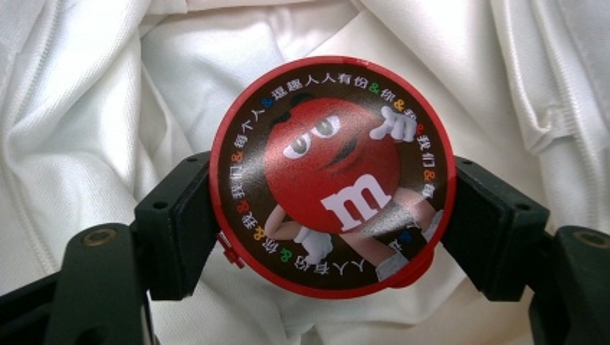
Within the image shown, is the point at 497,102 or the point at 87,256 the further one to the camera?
the point at 497,102

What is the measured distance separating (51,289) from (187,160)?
46mm

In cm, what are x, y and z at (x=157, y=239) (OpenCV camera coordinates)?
(-3.4, 1.5, 7.1)

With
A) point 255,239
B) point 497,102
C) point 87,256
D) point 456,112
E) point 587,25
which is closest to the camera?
point 87,256

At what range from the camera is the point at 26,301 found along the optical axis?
2.37 inches

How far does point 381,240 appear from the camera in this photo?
0.084m

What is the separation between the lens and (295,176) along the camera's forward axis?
0.086m

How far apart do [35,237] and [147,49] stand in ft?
0.366

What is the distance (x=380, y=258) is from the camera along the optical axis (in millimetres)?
83

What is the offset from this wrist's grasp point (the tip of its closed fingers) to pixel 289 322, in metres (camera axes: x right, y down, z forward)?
(-0.016, 0.057, 0.011)

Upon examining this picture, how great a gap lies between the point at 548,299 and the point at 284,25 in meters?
0.175

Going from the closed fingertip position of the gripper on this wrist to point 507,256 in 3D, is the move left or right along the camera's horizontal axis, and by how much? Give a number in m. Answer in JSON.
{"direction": "right", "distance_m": 0.038}

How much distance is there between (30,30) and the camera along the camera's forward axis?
115 millimetres

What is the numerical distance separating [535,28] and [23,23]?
7.69 inches

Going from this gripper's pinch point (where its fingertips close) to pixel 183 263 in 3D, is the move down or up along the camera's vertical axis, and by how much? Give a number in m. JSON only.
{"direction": "down", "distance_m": 0.020}

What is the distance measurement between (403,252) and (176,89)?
0.497 feet

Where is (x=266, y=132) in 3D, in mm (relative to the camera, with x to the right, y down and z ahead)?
(-11, -11, 87)

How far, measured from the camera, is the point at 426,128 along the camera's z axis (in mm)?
87

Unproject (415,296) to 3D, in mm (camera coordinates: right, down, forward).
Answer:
(51, 58, 146)

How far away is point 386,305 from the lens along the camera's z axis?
0.455 ft

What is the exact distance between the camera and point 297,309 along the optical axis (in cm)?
12.5

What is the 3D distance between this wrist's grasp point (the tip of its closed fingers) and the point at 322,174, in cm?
2.6

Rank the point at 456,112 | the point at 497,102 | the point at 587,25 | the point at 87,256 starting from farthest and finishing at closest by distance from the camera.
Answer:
the point at 456,112
the point at 497,102
the point at 587,25
the point at 87,256

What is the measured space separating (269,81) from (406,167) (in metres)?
0.045

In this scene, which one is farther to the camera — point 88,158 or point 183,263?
point 88,158

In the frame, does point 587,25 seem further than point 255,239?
Yes

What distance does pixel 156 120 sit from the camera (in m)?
0.164
